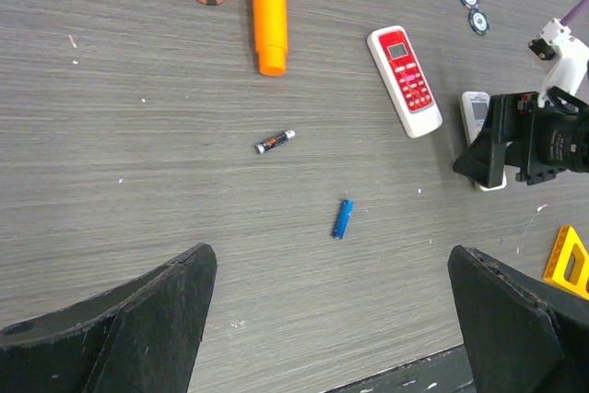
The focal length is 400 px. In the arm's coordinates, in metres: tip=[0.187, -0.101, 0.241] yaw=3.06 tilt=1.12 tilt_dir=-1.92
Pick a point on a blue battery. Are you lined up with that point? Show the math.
Blue battery: pixel (347, 203)
Spot straight below the gripper: (211, 265)
Offset right in the image ~ 0.133 m
Offset up in the image ~ 0.067 m
Image right, in the arm's axes = (cos(yaw), sin(yaw)) = (cos(3.06), sin(3.06)) = (-0.997, 0.082)
Image up, in the arm's axes = (-sin(yaw), cos(yaw)) = (-0.082, -0.997)
Move = offset right * image right + offset up * image up = 0.133 * (-0.997, 0.082) + 0.067 * (-0.082, -0.997) = (-0.138, -0.056) m
Target = tip + move = (0.187, -0.101) + (-0.138, -0.056) = (0.049, -0.157) m
Distance to move = sqrt((-0.138)**2 + (-0.056)**2) = 0.149 m
Lined up (within 0.02 m)? 0.149 >= 0.02, so no
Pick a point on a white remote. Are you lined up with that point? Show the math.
White remote: pixel (396, 60)
Spot straight below the gripper: (211, 265)
Offset right in the image ~ 0.193 m
Offset up in the image ~ 0.243 m
Image right, in the arm's axes = (cos(yaw), sin(yaw)) = (cos(3.06), sin(3.06)) = (-0.997, 0.082)
Image up, in the arm's axes = (-sin(yaw), cos(yaw)) = (-0.082, -0.997)
Move = offset right * image right + offset up * image up = 0.193 * (-0.997, 0.082) + 0.243 * (-0.082, -0.997) = (-0.212, -0.226) m
Target = tip + move = (0.187, -0.101) + (-0.212, -0.226) = (-0.025, -0.327) m
Distance to move = sqrt((-0.212)**2 + (-0.226)**2) = 0.310 m
Lined up (within 0.02 m)? 0.310 >= 0.02, so no
